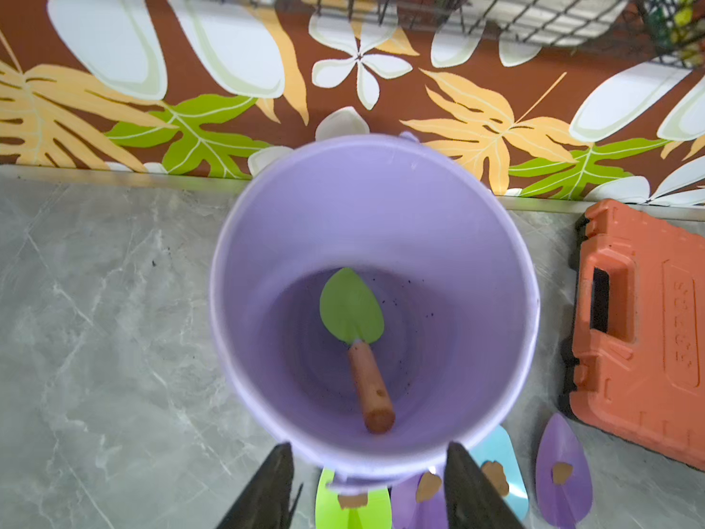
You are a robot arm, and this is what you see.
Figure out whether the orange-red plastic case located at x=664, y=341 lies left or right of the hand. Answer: Right.
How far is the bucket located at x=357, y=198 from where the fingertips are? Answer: 20.6cm.
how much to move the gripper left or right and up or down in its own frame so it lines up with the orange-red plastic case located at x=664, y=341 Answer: Right by 33.0cm, then down by 12.6cm.
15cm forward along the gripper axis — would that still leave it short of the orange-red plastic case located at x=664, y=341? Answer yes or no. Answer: Yes.
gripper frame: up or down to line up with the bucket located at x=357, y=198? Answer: Up.
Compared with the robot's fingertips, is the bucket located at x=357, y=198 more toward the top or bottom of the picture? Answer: Top.
